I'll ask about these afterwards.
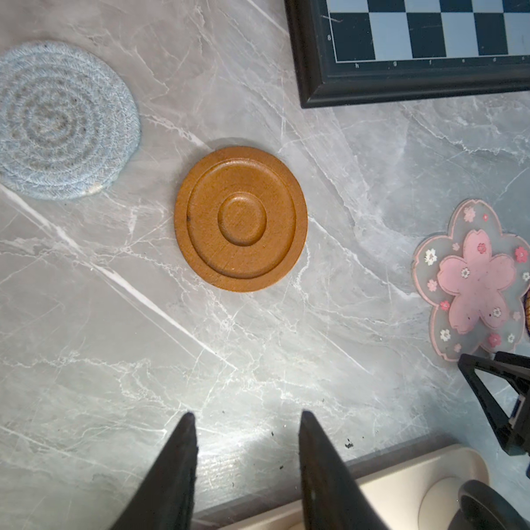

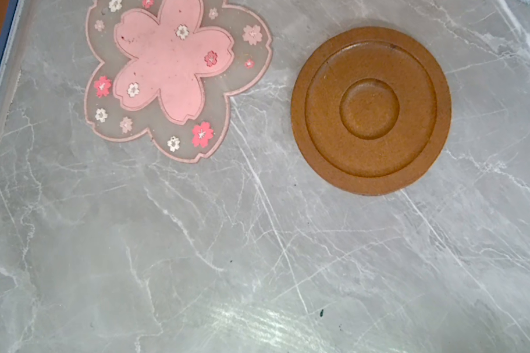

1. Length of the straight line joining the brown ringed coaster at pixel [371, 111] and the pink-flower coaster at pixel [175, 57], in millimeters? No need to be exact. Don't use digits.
One hundred fifty-four millimetres
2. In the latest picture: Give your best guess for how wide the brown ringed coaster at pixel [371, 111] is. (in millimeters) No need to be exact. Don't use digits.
One hundred eight millimetres
